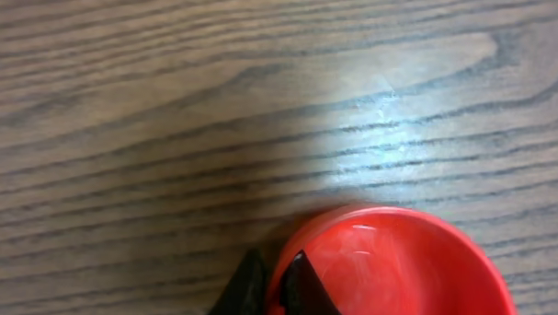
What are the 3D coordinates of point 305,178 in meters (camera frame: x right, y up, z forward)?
(0.009, -0.007, 0.103)

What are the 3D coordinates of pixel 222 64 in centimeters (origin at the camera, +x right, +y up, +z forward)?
(-2.0, 3.2, 10.5)

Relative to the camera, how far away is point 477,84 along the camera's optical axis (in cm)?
9.9

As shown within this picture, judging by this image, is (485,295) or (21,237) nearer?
(485,295)

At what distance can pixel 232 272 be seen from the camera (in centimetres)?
10.4

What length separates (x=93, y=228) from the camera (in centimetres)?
10.7

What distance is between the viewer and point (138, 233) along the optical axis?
0.348 feet

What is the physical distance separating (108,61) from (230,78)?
0.045 metres

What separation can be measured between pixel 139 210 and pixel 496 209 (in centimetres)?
12.3

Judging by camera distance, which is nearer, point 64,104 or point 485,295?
point 485,295

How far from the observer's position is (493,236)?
9.9 cm

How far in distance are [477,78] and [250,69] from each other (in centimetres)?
7.7

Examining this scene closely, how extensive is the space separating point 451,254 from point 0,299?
157mm

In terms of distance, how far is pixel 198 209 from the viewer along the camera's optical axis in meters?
0.104

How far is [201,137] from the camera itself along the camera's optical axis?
10.5 cm

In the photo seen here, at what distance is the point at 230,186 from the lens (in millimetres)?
104
